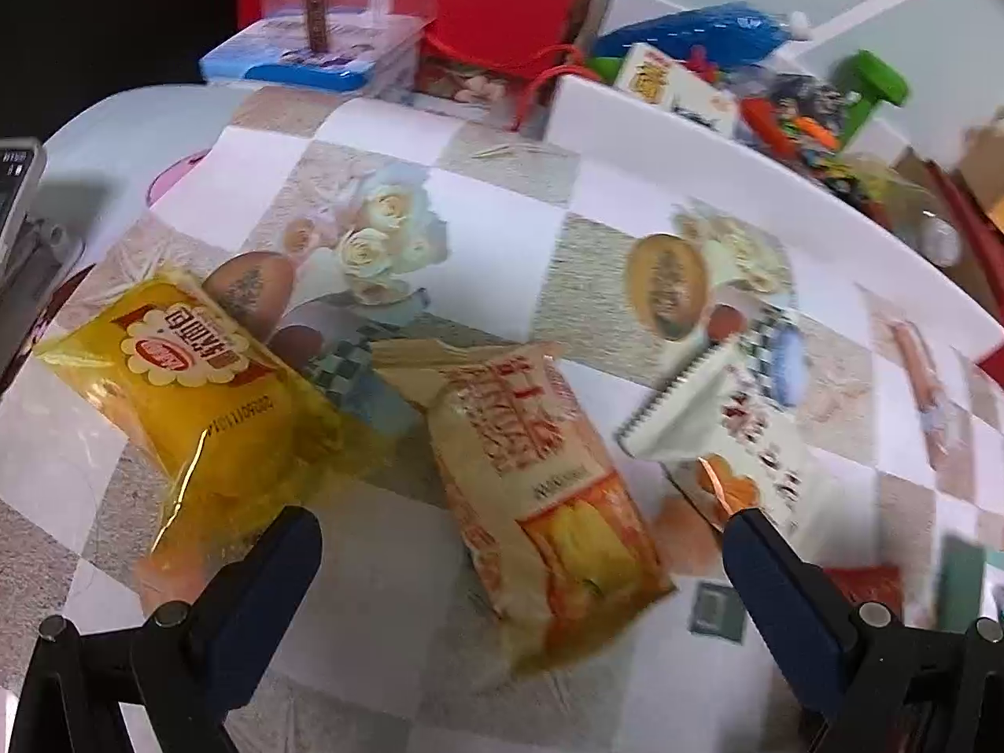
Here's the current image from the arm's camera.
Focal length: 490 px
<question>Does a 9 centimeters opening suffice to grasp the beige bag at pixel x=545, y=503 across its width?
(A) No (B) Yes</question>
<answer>(B)</answer>
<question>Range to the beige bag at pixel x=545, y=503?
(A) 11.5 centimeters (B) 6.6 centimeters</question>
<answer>(A)</answer>
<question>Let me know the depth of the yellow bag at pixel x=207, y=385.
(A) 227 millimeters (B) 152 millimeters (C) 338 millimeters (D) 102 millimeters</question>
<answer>(D)</answer>
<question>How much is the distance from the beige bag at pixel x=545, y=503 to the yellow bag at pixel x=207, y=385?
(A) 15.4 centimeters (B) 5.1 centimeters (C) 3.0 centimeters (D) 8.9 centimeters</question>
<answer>(D)</answer>
